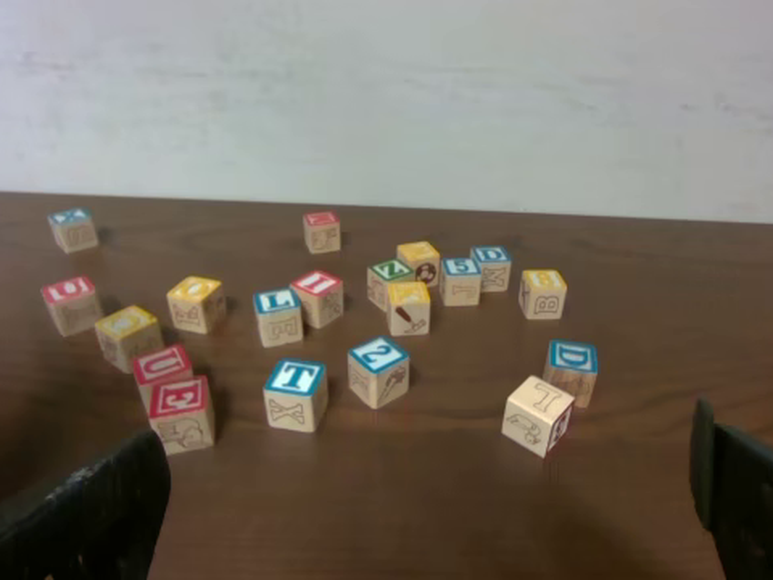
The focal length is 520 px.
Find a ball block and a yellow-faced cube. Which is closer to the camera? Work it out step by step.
Ball block: pixel (295, 385), depth ≈ 30.8 cm
Yellow-faced cube: pixel (543, 284), depth ≈ 42.4 cm
Depths: 30.8 < 42.4
Closer: ball block
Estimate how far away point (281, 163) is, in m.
0.595
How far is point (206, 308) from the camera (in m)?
0.390
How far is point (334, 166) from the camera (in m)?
0.598
